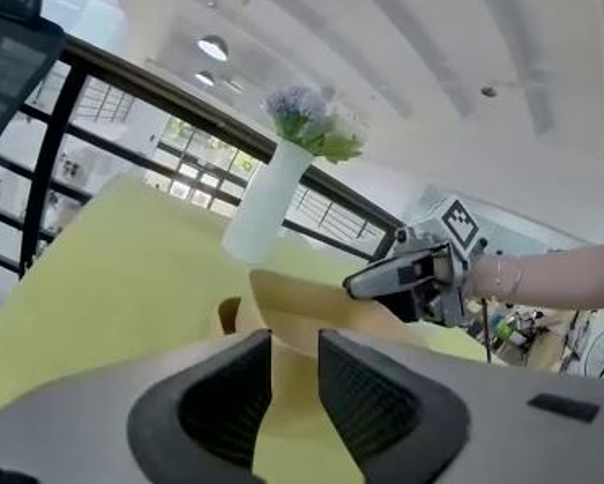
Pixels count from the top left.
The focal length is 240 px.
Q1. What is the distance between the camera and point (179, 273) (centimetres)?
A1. 30.7 cm

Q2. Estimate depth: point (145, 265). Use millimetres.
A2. 276 mm

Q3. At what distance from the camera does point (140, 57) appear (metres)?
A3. 3.606 m

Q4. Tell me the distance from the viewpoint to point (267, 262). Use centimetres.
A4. 51.7 cm

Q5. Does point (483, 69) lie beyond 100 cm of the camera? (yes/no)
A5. yes

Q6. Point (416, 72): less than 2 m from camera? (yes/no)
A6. no

